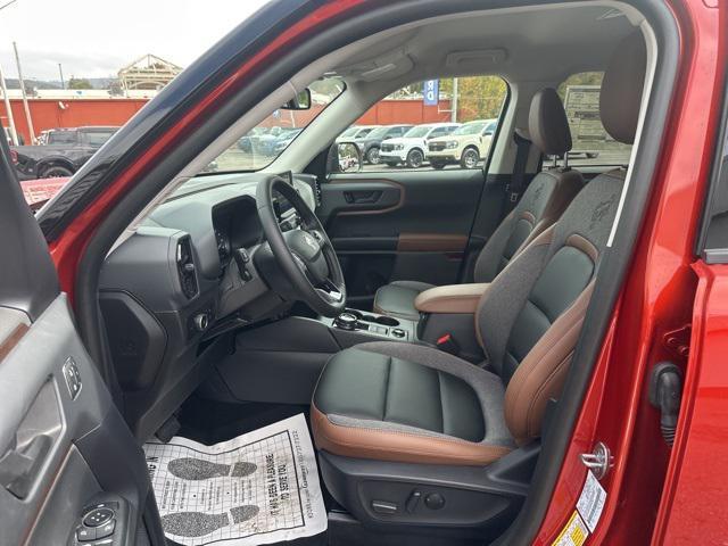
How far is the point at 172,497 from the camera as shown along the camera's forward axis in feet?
5.15

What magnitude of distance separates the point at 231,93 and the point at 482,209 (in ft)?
7.17

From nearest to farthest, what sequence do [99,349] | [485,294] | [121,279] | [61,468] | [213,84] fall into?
1. [61,468]
2. [213,84]
3. [99,349]
4. [121,279]
5. [485,294]

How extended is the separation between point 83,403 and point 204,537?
910 mm

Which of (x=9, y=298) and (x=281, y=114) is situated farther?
(x=281, y=114)

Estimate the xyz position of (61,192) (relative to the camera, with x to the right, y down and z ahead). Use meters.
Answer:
(-0.52, -0.14, 0.92)

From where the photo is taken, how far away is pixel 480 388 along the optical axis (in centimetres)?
154

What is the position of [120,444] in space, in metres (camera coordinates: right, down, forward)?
(-0.36, 0.26, 0.80)

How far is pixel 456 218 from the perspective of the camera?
9.53 feet

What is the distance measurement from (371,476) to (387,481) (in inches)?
1.5

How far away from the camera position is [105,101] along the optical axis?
253 cm

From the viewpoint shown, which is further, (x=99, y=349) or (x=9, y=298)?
(x=99, y=349)

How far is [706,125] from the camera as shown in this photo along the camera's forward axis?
762 mm

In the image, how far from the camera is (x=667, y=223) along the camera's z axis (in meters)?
0.79

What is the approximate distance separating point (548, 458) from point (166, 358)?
3.10 feet

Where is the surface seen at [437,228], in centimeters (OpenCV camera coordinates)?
(40, -24, 289)

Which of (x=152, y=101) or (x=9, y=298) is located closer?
(x=9, y=298)

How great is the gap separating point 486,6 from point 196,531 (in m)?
1.45

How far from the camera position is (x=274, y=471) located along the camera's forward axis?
1.67m

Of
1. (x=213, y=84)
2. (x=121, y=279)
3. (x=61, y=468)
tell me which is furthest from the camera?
(x=121, y=279)

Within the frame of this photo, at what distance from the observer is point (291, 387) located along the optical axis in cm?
200

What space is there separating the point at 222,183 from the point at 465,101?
1.65 m

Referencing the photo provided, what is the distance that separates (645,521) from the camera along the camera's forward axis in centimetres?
84
